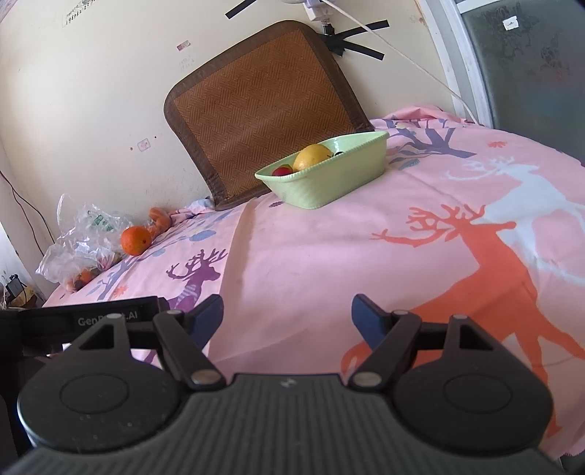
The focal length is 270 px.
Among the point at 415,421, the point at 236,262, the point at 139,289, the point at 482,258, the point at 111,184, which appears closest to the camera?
the point at 415,421

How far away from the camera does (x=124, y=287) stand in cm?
37.1

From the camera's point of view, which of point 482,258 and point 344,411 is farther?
point 482,258

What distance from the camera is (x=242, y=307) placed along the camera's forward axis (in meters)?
0.22

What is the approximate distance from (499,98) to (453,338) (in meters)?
0.58

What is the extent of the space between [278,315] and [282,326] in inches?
0.50

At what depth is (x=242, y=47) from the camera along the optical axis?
47.9 cm

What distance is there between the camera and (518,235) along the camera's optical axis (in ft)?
0.47

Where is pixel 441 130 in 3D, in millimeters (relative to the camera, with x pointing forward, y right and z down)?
(388, 268, -177)

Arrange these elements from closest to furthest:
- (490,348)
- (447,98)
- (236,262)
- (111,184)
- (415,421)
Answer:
(415,421) → (490,348) → (236,262) → (447,98) → (111,184)

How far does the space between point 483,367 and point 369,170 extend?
0.32 m

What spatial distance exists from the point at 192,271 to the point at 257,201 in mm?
195

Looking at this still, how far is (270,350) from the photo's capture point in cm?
16.8

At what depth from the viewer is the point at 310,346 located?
0.16 meters

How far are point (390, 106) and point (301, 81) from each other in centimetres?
21.0

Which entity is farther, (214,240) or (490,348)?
(214,240)

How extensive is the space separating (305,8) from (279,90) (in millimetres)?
207

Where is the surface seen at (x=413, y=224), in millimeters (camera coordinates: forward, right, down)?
(220, 112, -9)

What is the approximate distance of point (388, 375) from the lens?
0.06m

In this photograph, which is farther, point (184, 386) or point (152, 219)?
point (152, 219)

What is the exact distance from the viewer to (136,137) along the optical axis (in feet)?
1.89

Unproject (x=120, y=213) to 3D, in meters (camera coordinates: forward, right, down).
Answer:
(0.559, -0.388, -0.049)

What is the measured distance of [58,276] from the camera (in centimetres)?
47.9
